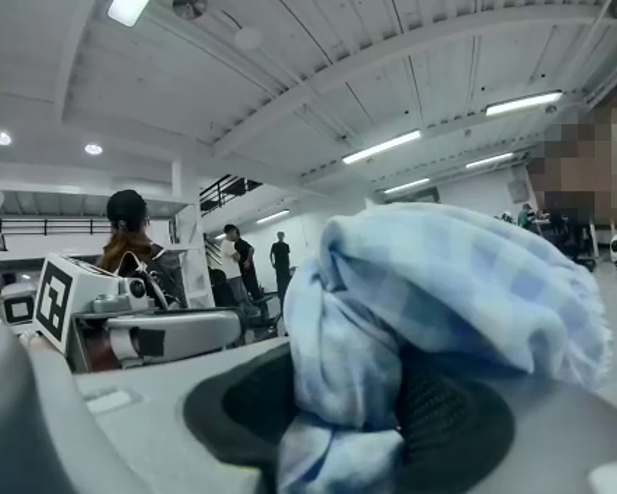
Is it the cloth @ (363, 356) or the surface at (272, 78) that's closer to the camera?
The cloth @ (363, 356), I think.
How far is the surface at (175, 145) from me, looking through this camera (centimetres)?
Estimated at 240 cm.
Nearer to camera: the surface at (450, 124), or the surface at (353, 359)?
the surface at (353, 359)
Which has the lower depth value, the surface at (360, 154) or the surface at (388, 310)?
The surface at (388, 310), I think.
distance from camera to the surface at (519, 182) (centimetres)?
I'd say 338 cm.
